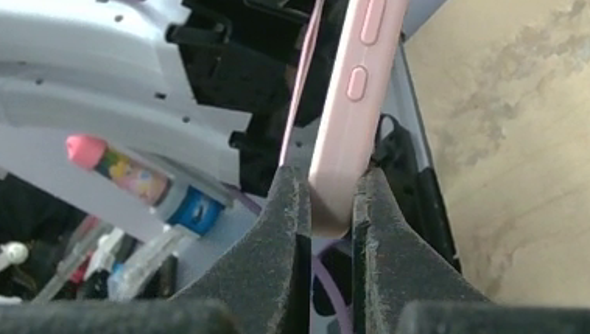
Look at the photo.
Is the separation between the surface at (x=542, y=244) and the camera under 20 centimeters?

no

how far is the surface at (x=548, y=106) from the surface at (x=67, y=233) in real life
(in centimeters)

156.6

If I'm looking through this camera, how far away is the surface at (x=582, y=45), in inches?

18.5

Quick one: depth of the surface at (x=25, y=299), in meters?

1.699

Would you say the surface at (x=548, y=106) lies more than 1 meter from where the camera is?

no

